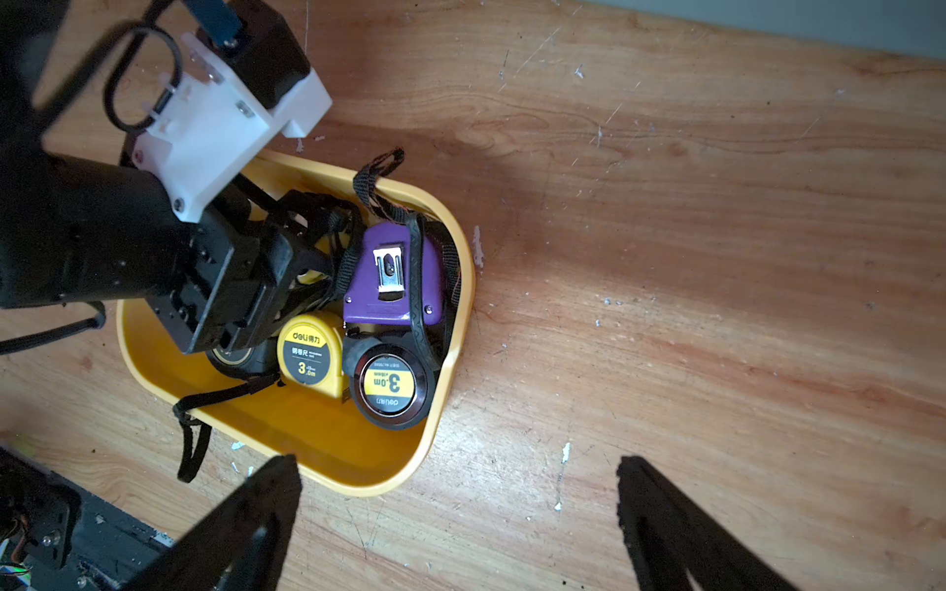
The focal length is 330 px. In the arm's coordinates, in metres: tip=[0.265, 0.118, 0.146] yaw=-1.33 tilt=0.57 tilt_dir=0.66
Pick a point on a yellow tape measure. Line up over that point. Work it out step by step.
Yellow tape measure: at (309, 354)
Where the gripper would land: (516, 378)
Error right in the image ≈ -0.137 m
Error up in the image ≈ 0.014 m
Image right, in the arm's axes = (cos(yaw), sin(yaw)) = (cos(-1.33), sin(-1.33)) = (0.238, -0.971)
Image up, in the arm's axes = (-sin(yaw), cos(yaw)) = (0.971, 0.238)
Move = error right · image right + error up · image up = -0.137 · (0.238, -0.971) + 0.014 · (0.971, 0.238) = (-0.019, 0.136) m
New position = tip + move = (0.265, 0.118) + (-0.019, 0.136) = (0.246, 0.254) m
Distance to move = √((-0.019)² + 0.136²) = 0.137 m
Lined up already (within 0.02 m)? 0.137 ≥ 0.02, so no
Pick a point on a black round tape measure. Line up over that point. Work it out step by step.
Black round tape measure: at (388, 385)
Where the gripper would land: (516, 378)
Error right in the image ≈ -0.069 m
Error up in the image ≈ 0.001 m
Image right, in the arm's axes = (cos(yaw), sin(yaw)) = (cos(-1.33), sin(-1.33)) = (0.238, -0.971)
Image up, in the arm's axes = (-sin(yaw), cos(yaw)) = (0.971, 0.238)
Move = error right · image right + error up · image up = -0.069 · (0.238, -0.971) + 0.001 · (0.971, 0.238) = (-0.015, 0.067) m
New position = tip + move = (0.265, 0.118) + (-0.015, 0.067) = (0.250, 0.185) m
Distance to move = √((-0.015)² + 0.067²) = 0.069 m
Lined up already (within 0.02 m)? 0.069 ≥ 0.02, so no
